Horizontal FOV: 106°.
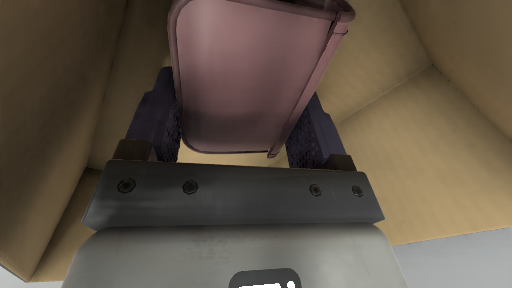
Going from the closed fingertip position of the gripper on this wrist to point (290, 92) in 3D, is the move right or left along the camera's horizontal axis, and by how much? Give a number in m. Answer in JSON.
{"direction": "right", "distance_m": 0.027}

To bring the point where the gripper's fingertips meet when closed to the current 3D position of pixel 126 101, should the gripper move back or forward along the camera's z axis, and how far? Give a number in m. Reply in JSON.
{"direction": "forward", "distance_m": 0.029}

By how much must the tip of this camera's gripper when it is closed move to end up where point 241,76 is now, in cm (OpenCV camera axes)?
(0.4, -0.1, -4.5)

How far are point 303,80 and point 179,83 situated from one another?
0.056m

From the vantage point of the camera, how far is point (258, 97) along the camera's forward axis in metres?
0.094

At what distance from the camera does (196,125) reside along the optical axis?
10.6 centimetres

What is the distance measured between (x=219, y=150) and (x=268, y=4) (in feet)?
0.288

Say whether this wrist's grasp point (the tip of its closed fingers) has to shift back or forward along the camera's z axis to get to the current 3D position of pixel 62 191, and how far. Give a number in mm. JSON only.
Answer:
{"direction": "forward", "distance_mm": 19}

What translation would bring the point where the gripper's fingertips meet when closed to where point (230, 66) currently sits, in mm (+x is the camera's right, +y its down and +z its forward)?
(0, -3, -50)

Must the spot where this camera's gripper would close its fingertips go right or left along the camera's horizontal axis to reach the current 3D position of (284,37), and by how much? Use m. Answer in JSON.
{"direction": "right", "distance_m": 0.021}

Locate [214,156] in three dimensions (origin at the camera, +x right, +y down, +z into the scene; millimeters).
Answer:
(-49, 15, 233)

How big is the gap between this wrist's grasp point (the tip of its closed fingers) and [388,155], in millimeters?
121

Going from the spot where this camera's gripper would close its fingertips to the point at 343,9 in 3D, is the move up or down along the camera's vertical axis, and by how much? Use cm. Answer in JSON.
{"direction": "up", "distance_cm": 2.6}

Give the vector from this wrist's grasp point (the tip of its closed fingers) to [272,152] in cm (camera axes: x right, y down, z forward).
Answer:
(2.2, 3.4, 0.9)

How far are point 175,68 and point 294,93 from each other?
0.055 meters

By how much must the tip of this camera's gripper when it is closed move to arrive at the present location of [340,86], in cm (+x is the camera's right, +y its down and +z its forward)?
(7.9, -1.9, 3.2)

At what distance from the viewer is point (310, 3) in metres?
0.079

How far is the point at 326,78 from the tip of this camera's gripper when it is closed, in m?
0.074

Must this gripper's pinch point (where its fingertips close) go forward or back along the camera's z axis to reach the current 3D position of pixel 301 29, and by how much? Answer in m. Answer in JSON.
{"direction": "back", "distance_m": 0.055}

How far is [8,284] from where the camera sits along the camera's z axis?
624mm
